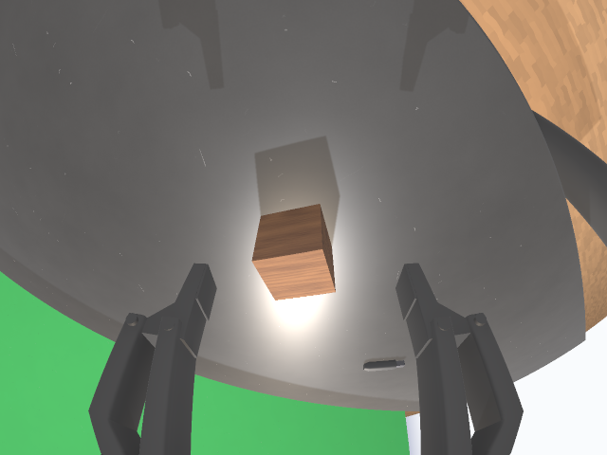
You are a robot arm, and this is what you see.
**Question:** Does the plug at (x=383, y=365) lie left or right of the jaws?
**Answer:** right

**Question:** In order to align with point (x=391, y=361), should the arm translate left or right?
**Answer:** right

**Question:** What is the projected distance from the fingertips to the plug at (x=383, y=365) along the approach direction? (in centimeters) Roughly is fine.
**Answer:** 6 centimeters

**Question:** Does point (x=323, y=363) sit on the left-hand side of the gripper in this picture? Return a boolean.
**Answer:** false

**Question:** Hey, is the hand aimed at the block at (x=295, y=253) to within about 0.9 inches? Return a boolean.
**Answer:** true

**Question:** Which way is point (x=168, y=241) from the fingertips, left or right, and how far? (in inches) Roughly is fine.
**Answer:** 4 inches to the left

